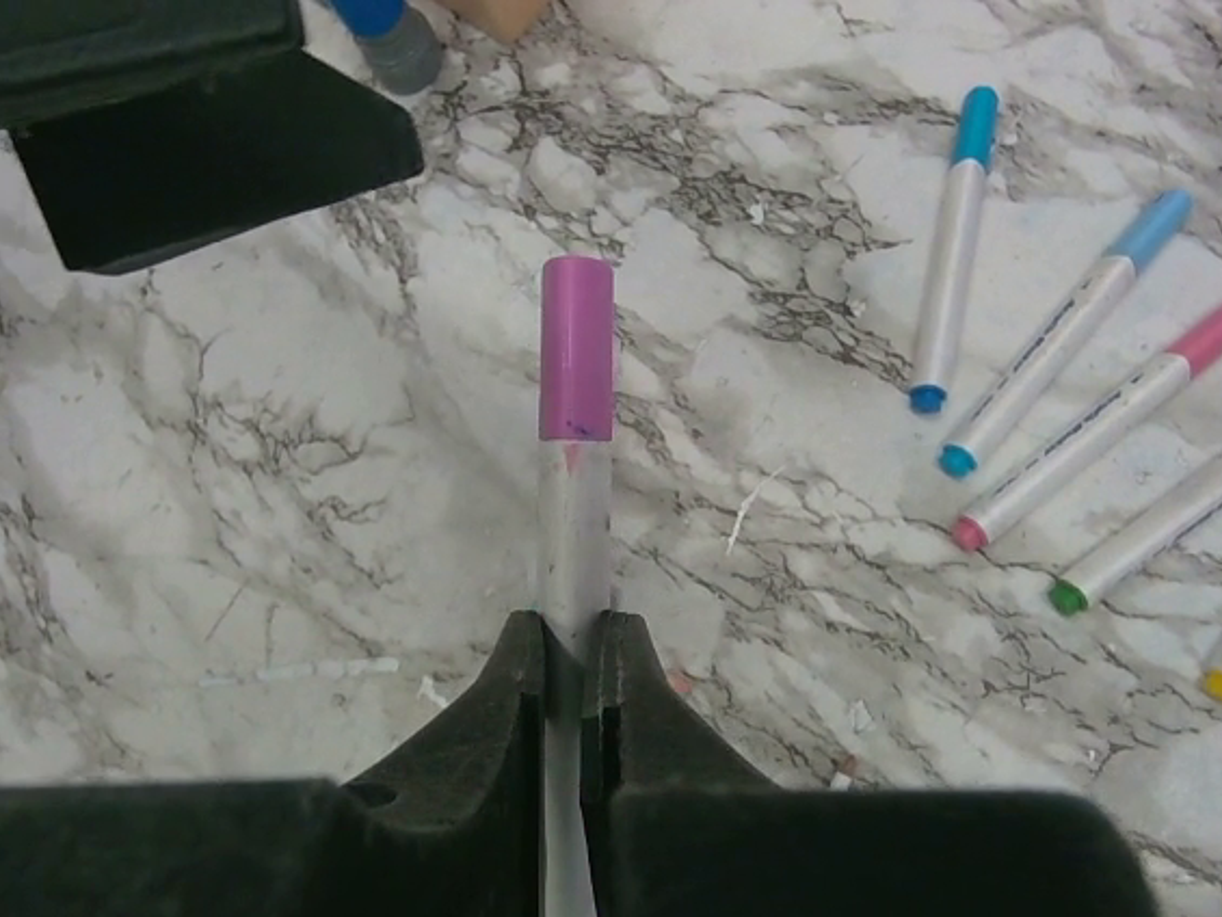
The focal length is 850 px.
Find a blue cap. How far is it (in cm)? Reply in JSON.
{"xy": [1160, 221], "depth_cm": 28.5}
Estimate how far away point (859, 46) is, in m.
0.332
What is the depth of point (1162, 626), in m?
0.274
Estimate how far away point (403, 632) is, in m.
0.333
